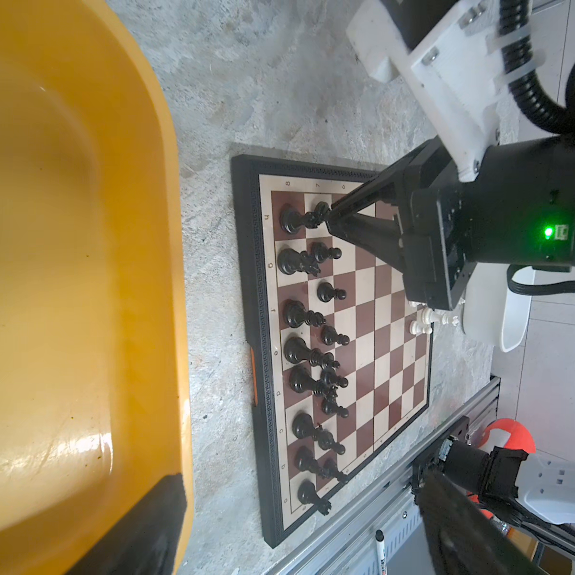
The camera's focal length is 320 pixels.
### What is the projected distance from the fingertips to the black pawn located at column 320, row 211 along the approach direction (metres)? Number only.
0.191

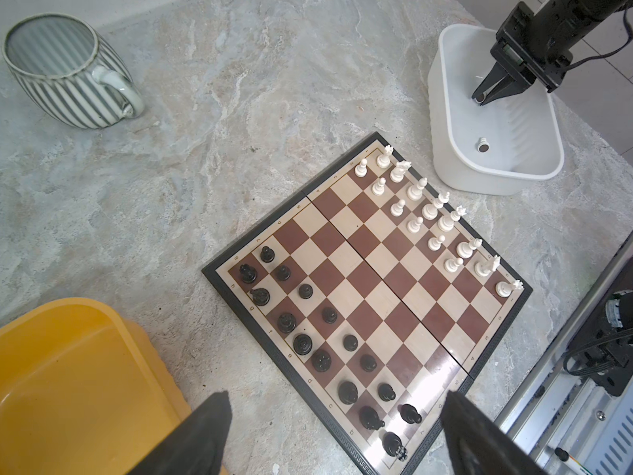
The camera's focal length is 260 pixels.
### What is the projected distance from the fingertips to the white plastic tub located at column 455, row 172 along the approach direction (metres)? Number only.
0.299

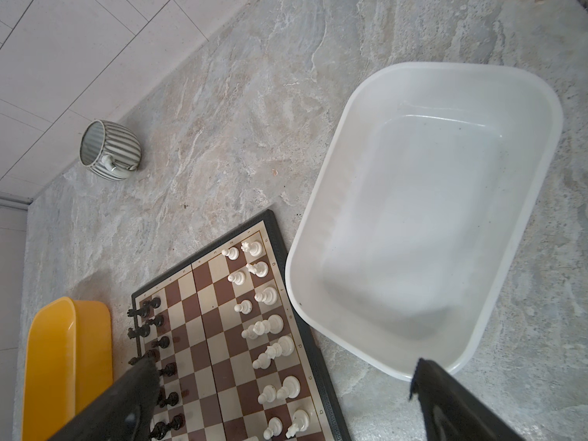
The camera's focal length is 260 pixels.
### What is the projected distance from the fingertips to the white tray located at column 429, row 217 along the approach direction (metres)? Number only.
0.179

